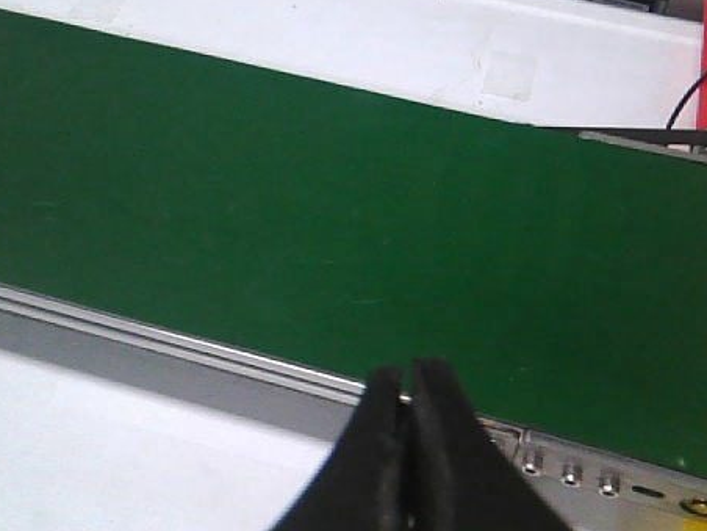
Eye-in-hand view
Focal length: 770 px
Along the viewing direction, how far away is the spot at <308, 0>? Reply in plain English. The image puts the spot at <308, 0> at a depth of 518mm.
Estimate depth: the spot at <169, 242>. Reply in plain English. The estimated depth of the spot at <169, 242> from the camera is 327mm.
I need to know which is nearer the camera, the spot at <502, 126> or the spot at <423, 337>. Reply in plain English. Depth-wise, of the spot at <502, 126> and the spot at <423, 337>, the nearer is the spot at <423, 337>.
Let me know the depth of the spot at <149, 118>. Reply in plain English. The spot at <149, 118> appears at a camera distance of 365mm.
How far from the camera would you say the spot at <689, 234> is? Reply in plain English. The spot at <689, 234> sits 322mm from the camera.
Checking: how far is the spot at <132, 108> from my camera right now? Reply in plain English. From the lens, the spot at <132, 108> is about 368mm away.
